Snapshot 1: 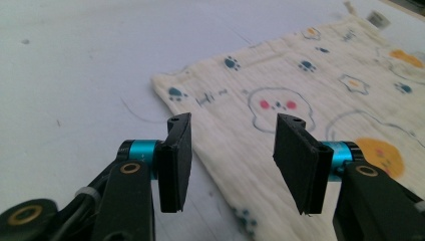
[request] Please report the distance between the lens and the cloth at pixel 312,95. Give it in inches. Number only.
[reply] 7.8
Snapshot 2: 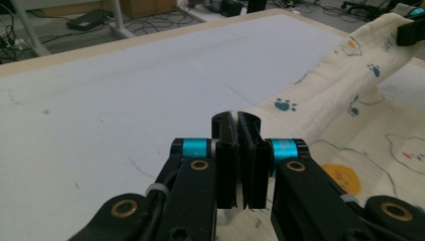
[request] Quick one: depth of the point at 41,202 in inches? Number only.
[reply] 6.1
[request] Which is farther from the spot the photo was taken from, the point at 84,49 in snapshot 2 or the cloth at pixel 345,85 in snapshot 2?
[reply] point at 84,49 in snapshot 2
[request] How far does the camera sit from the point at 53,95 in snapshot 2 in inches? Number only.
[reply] 9.4
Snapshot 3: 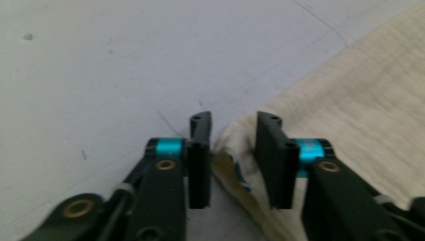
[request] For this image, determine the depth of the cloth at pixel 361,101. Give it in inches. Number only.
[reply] 5.2
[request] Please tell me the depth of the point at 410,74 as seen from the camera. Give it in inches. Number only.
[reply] 5.7
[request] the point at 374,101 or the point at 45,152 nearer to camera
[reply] point at 45,152
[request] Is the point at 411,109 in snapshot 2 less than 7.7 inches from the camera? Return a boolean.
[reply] false
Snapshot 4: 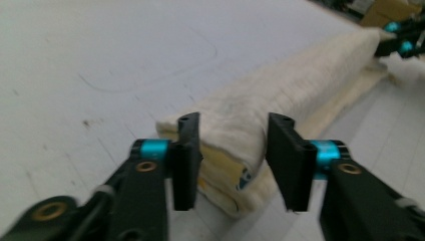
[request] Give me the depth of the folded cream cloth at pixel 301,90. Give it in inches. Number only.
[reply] 6.3
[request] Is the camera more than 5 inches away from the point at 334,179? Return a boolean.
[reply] false
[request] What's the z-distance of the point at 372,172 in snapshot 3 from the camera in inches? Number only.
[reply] 3.7
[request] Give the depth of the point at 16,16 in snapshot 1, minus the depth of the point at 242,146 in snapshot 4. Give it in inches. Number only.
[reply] 4.4
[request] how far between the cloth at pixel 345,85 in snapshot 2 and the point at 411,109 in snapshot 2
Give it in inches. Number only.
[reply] 6.8
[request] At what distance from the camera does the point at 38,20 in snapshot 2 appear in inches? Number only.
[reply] 74.0
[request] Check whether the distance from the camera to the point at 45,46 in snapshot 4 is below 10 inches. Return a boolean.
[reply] true
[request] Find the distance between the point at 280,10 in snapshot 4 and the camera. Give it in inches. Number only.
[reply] 15.6
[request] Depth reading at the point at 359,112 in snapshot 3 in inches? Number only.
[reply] 5.0
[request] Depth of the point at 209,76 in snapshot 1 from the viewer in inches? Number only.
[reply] 7.6
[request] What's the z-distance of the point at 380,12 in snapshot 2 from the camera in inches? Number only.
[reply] 106.6
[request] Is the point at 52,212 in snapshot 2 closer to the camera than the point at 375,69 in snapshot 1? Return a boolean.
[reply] true
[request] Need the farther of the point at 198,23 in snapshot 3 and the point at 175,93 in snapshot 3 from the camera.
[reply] point at 198,23 in snapshot 3
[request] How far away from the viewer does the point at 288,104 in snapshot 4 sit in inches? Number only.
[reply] 5.7
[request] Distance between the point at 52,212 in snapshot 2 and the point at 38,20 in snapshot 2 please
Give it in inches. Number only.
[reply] 95.0
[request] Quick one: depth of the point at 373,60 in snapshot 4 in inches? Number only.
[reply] 11.3
